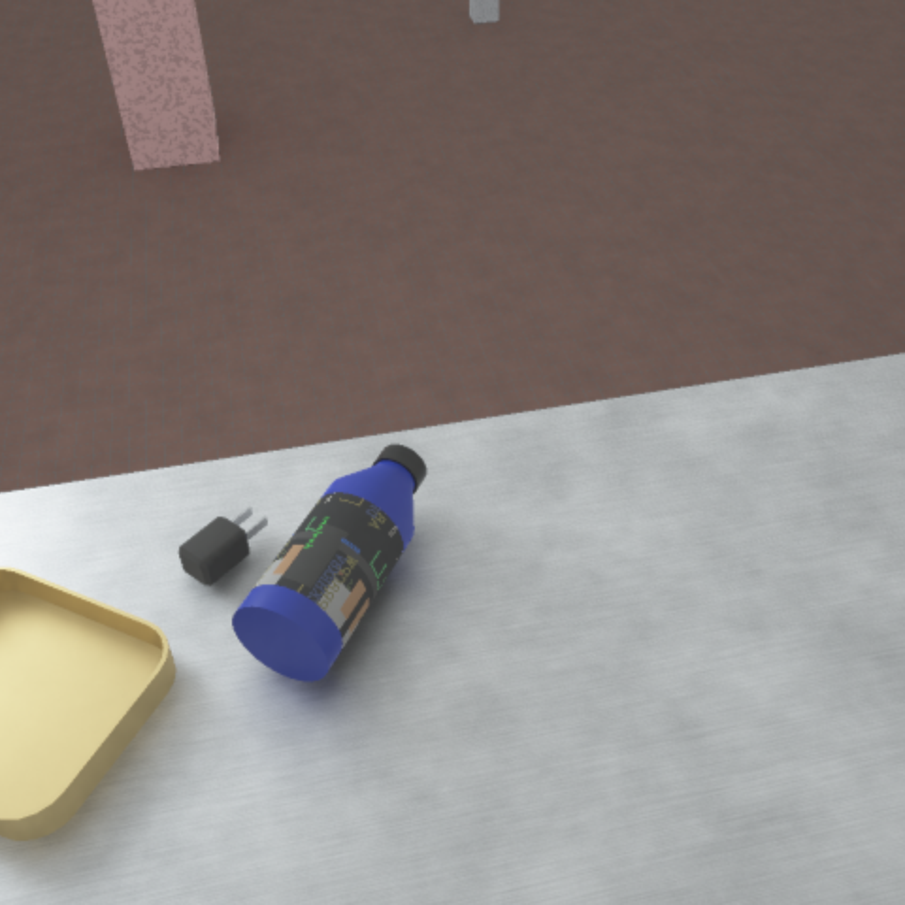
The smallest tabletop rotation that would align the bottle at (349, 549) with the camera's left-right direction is 66 deg.
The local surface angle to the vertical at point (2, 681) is 90 deg.
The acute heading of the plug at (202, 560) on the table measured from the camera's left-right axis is 52 deg.
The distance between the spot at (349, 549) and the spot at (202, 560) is 9.1 centimeters.
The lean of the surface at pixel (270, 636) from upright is 0 deg.
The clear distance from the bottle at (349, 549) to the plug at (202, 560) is 3.4 centimeters.
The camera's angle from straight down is 47 deg.
